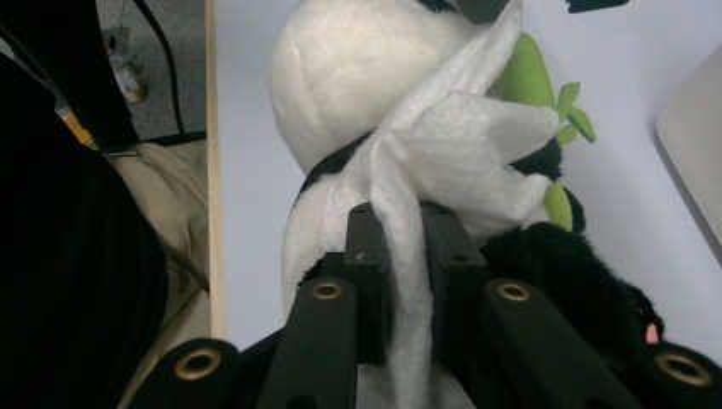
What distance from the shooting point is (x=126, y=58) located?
50.31 inches

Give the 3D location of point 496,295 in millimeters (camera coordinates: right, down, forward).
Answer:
(25, 16, 66)

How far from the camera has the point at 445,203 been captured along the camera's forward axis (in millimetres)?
98

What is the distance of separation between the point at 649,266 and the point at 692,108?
0.109m

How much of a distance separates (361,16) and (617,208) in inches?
8.88

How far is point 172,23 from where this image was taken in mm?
1358

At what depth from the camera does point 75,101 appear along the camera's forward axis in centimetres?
45.9

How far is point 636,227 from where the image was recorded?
0.244 meters

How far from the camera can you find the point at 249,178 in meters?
0.262

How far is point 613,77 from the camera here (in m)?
0.304

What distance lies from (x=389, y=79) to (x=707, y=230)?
0.851 feet

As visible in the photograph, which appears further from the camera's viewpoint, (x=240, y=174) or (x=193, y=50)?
(x=193, y=50)

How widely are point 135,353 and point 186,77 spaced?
116.4 cm

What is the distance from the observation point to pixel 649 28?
331 mm

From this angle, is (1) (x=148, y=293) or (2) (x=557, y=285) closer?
(2) (x=557, y=285)

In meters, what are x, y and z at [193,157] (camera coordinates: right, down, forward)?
(-0.183, -0.053, 0.404)

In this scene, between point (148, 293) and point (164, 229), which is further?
point (164, 229)
